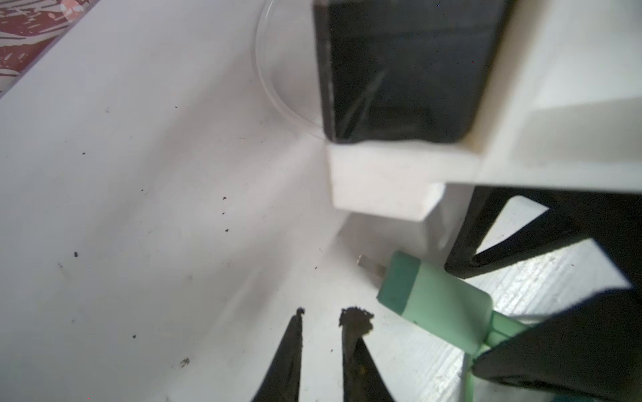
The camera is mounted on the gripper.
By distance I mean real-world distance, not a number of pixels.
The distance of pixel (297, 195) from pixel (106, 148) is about 15.7 cm.
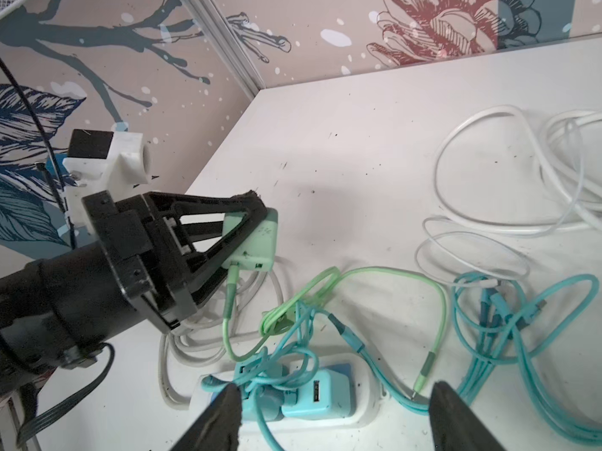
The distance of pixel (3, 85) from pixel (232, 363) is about 51.7 cm.
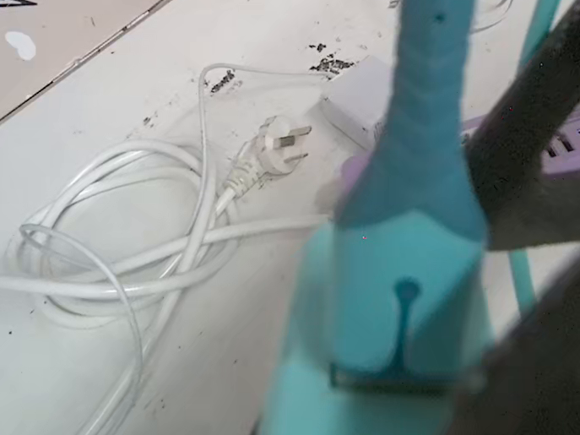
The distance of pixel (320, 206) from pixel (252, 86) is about 13.2 cm.
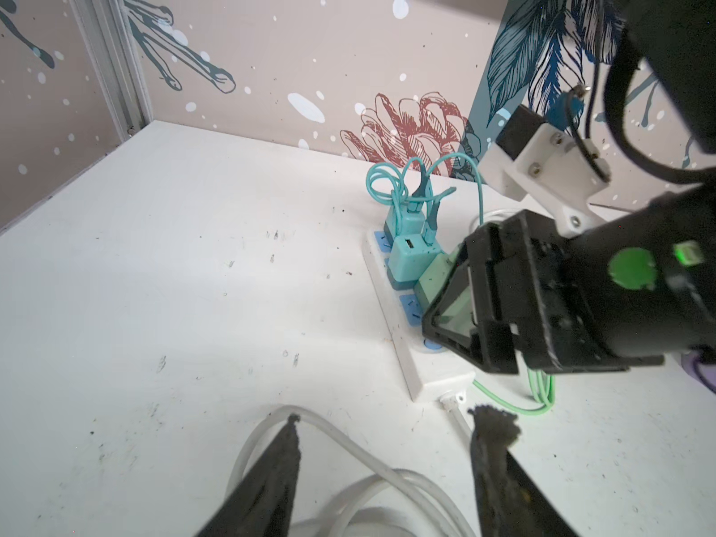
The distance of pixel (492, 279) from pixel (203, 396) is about 21.6 cm.
